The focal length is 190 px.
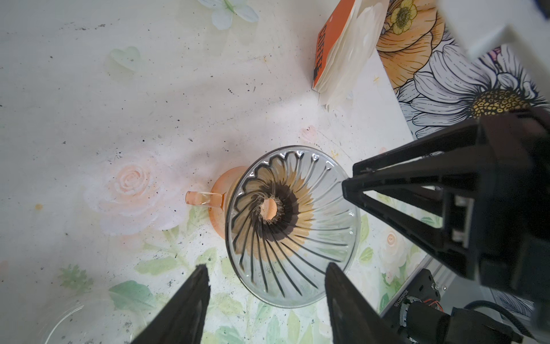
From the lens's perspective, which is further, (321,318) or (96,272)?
(321,318)

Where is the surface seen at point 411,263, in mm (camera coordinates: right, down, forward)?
(306, 196, 412)

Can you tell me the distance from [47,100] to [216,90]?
19.8 centimetres

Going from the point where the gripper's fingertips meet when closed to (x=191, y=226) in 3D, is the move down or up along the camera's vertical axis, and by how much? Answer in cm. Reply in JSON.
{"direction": "down", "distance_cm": 2.7}

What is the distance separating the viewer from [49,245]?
20.9 cm

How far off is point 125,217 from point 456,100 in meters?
0.671

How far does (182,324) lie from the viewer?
0.207 ft

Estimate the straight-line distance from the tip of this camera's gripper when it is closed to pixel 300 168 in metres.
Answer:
0.101

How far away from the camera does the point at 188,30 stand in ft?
0.991

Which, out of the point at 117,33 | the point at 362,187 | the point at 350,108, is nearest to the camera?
the point at 362,187

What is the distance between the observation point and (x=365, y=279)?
36.1cm

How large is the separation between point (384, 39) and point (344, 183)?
55.6 centimetres

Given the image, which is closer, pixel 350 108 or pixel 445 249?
pixel 445 249

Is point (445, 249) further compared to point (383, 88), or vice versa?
point (383, 88)

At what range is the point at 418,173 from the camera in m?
0.107

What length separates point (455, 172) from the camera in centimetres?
9.3

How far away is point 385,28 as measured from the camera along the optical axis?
0.508 m

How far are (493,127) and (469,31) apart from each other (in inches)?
2.23

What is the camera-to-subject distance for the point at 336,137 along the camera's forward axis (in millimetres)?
384

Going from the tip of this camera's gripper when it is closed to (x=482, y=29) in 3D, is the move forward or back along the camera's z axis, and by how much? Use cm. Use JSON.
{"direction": "back", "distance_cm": 1.9}

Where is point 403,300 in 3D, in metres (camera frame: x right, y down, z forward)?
(0.263, 0.246, 0.377)

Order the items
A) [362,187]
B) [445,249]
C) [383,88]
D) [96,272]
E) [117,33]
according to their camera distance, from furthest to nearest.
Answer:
1. [383,88]
2. [117,33]
3. [96,272]
4. [362,187]
5. [445,249]

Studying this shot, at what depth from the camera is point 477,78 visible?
40.4cm

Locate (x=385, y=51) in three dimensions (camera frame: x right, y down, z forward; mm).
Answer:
(320, -290, 527)

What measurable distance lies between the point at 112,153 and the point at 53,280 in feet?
0.455

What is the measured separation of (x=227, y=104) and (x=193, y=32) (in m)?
0.117

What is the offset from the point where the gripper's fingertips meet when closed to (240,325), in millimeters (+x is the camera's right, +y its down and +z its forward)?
(-38, 158, 175)
